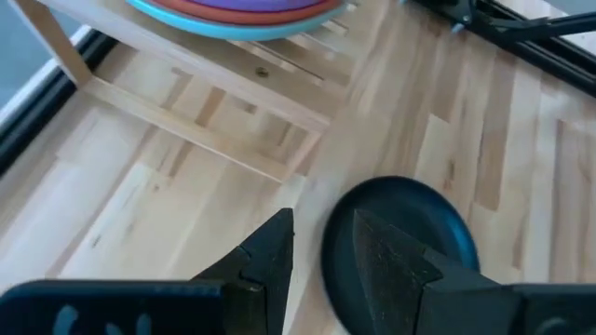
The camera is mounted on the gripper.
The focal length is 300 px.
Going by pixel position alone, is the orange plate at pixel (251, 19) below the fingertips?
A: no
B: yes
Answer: A
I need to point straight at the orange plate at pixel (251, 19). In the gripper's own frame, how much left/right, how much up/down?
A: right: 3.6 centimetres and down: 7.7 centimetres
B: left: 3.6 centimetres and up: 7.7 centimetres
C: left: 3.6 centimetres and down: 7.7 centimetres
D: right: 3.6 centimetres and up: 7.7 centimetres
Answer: B
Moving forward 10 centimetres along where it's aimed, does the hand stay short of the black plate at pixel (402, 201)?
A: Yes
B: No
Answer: A
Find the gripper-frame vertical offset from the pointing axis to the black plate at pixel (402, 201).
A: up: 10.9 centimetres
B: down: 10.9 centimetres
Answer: B
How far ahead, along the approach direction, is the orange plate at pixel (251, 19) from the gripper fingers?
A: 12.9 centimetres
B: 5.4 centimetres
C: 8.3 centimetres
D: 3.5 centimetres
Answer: C
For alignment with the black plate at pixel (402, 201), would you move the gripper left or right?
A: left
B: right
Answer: B
